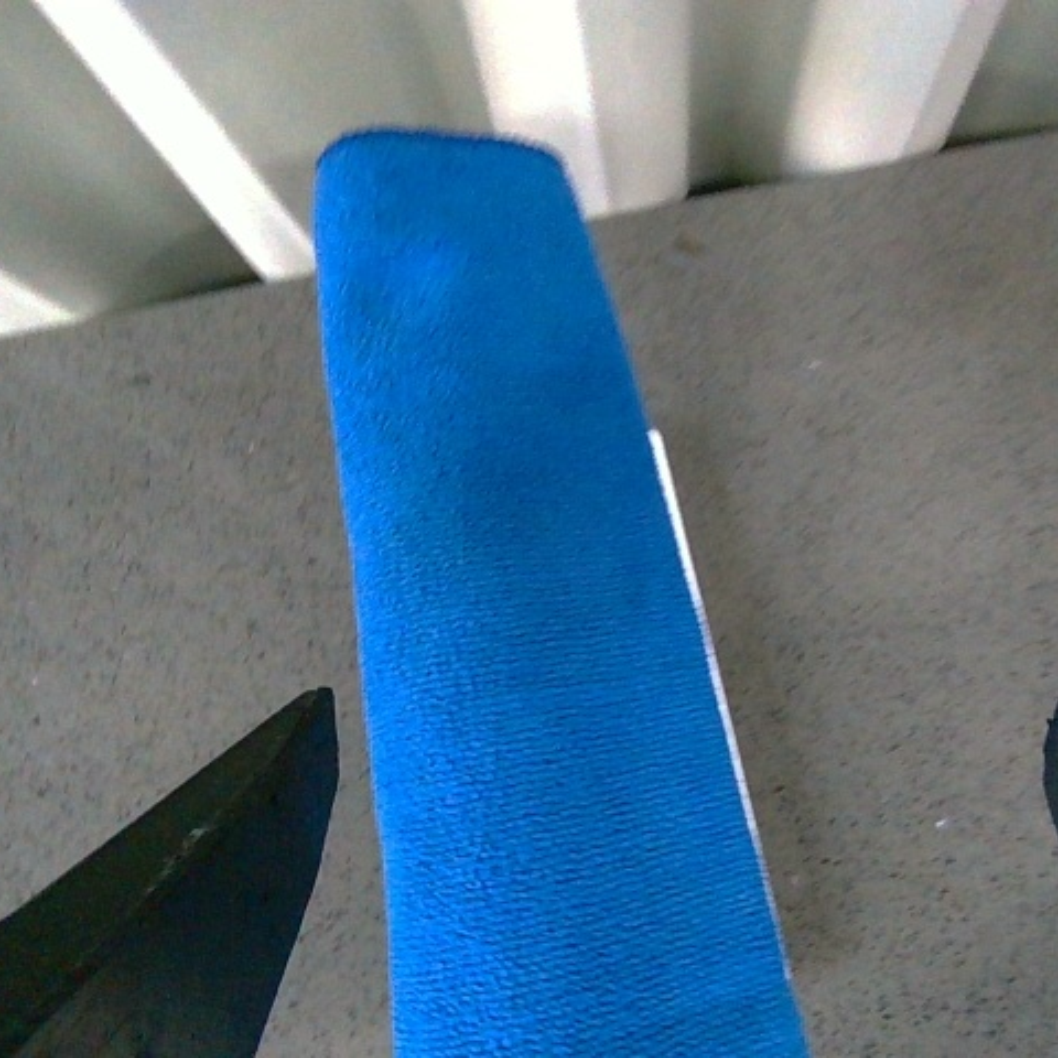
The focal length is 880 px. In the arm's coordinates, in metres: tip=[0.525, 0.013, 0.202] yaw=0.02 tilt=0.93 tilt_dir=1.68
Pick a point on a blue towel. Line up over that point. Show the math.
Blue towel: at (576, 891)
Where the gripper would land: (689, 828)
Gap right in the image ≈ -0.026 m
Gap up in the image ≈ -0.014 m
Image right, in the arm's axes = (cos(yaw), sin(yaw)) = (cos(0.02), sin(0.02)) = (1.000, 0.020)
Image up, in the arm's axes = (-sin(yaw), cos(yaw)) = (-0.020, 1.000)
Move = gap right × image right + gap up × image up = -0.026 × (1.000, 0.020) + (-0.014) × (-0.020, 1.000) = (-0.026, -0.015) m
Target = tip + move = (0.525, 0.013) + (-0.026, -0.015) = (0.499, -0.002) m
Length of the move = √((-0.026)² + (-0.015)²) = 0.030 m
Lined up before moving (within 0.02 m)? 0.030 ≥ 0.02, so no
